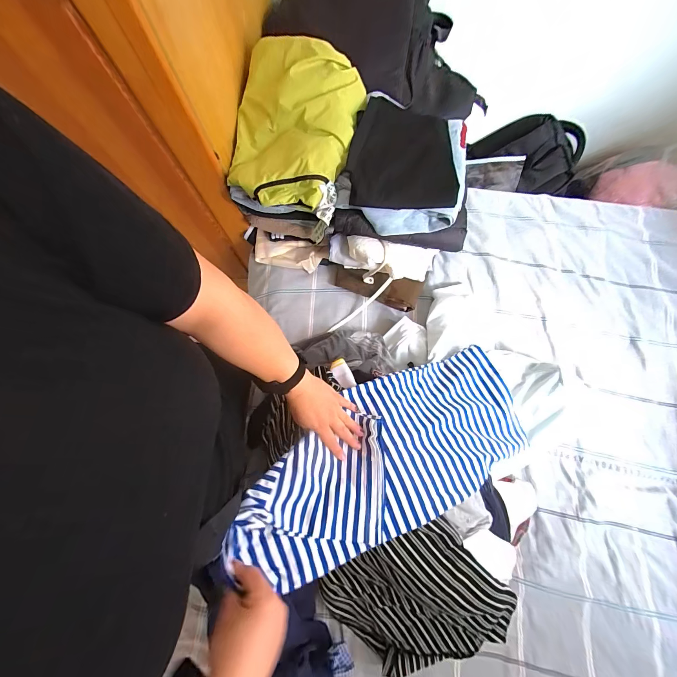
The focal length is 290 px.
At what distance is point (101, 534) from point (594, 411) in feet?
3.26

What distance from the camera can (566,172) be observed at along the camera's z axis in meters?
0.93

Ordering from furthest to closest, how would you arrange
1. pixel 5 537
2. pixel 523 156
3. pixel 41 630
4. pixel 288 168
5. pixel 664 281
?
pixel 523 156 → pixel 664 281 → pixel 288 168 → pixel 5 537 → pixel 41 630

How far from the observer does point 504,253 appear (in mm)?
816

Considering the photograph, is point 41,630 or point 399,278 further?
point 399,278

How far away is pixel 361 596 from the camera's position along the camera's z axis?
57.7 centimetres

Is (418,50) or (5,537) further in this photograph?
(418,50)

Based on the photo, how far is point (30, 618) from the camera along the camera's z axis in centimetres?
30.8

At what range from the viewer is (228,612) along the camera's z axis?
1.042ft

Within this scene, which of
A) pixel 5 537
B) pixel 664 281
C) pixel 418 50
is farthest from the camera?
pixel 664 281

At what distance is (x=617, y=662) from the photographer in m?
0.60

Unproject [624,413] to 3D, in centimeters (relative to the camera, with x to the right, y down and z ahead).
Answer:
(70.0, 18.4, 71.4)

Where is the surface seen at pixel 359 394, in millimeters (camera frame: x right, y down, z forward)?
(41, 110, 571)

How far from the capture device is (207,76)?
1.826 ft

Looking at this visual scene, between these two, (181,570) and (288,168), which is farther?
(288,168)

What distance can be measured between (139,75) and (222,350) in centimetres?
46.2

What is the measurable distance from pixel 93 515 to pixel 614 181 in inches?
62.43

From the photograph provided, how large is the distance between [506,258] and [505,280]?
6.6 cm

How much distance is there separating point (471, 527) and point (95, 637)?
21.73 inches

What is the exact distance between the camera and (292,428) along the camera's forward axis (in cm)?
61.2

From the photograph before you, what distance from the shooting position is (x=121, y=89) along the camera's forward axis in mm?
467

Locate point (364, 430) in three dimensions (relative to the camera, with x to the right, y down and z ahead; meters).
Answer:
(0.047, 0.168, 0.532)

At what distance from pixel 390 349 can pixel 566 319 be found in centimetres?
48.3
